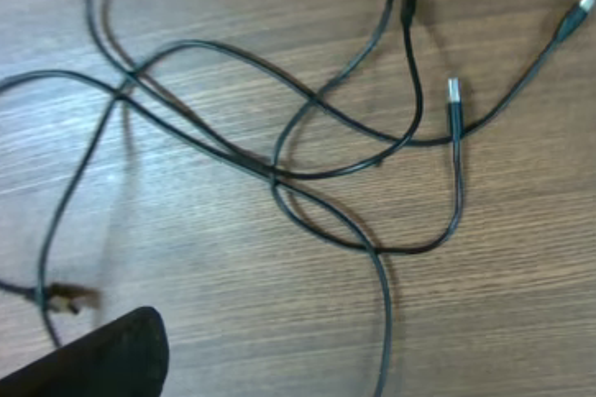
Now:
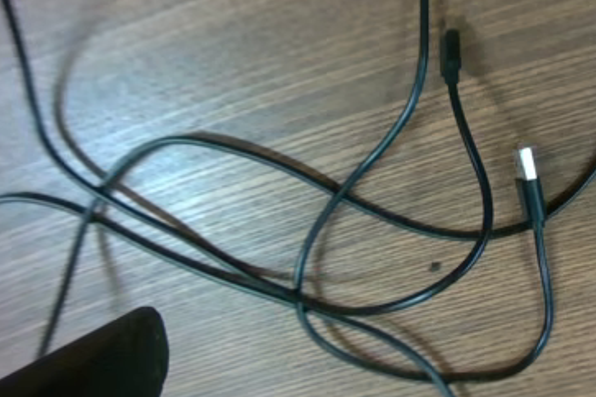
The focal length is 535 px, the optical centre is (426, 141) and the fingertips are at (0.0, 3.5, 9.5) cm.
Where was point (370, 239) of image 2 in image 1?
[332, 137]
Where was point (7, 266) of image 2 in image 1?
[45, 128]
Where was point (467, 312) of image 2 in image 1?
[397, 201]
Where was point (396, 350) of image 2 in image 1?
[342, 225]
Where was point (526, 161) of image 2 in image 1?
[452, 88]
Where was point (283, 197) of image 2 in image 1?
[270, 98]
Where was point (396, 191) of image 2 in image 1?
[356, 103]
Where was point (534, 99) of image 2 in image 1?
[466, 47]
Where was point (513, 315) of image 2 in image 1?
[431, 207]
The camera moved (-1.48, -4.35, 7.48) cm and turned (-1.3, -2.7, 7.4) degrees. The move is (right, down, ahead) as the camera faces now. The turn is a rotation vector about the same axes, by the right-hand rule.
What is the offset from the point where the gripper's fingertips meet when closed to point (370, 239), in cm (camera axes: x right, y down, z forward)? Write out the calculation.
Match in image 1: (332, 137)
Lens distortion: small
With the camera's turn undone = (332, 137) rotated by (1.3, 2.7, -7.4) degrees = (357, 135)
Parallax in y = 135 - 239 = -104 px
Pixels from centre = 135 - 141 = -6 px
Depth = (focal length * move down - pixels from centre * move ahead) / parallax = (535 * (-4.35) - (-6) * 7.48) / (-104) = (-2327.25 - (-44.88)) / (-104) = -2282.37 / (-104) = 21.9 cm
Right of the camera = (x - centre x) * depth / focal length = (370 - 426) * 21.9 / 535 = -2.3 cm
Down from the camera = (y - centre y) * depth / focal length = (239 - 141) * 21.9 / 535 = 4.0 cm
From the fingertips = (right, down, depth) - fingertips = (-2.3, 4.0, 21.9) - (0.0, 3.5, 9.5) = (-2.3, 0.5, 12.4) cm
Between the fingers? no
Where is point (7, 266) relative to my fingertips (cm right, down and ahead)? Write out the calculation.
Match in image 1: (45, 128)
Lens distortion: small
With the camera's turn undone = (45, 128) rotated by (1.3, 2.7, -7.4) degrees = (82, 163)
Parallax in y = 163 - 266 = -103 px
Pixels from centre = 163 - 141 = 22 px
Depth = (focal length * move down - pixels from centre * move ahead) / parallax = (535 * (-4.35) - 22 * 7.48) / (-103) = (-2327.25 - 164.56) / (-103) = -2491.81 / (-103) = 24.2 cm
Right of the camera ≈ -19.2 cm
Down from the camera ≈ 5.8 cm
From the fingertips = (right, down, depth) - fingertips = (-19.2, 5.8, 24.2) - (0.0, 3.5, 9.5) = (-19.2, 2.3, 14.7) cm
Between the fingers? no
